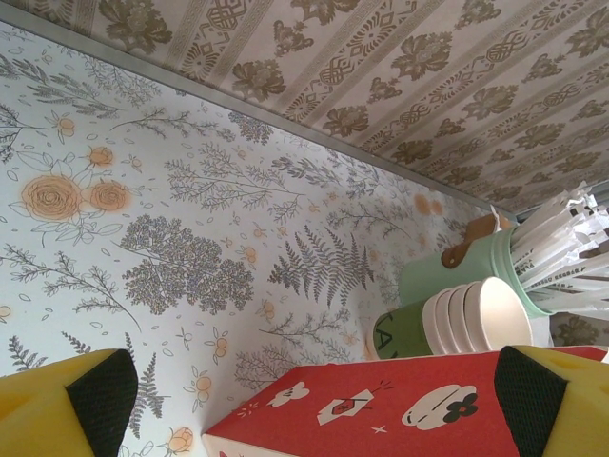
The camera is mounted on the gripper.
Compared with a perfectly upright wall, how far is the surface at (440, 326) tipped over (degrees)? 3
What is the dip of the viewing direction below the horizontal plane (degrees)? 49
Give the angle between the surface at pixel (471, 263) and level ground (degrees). 89
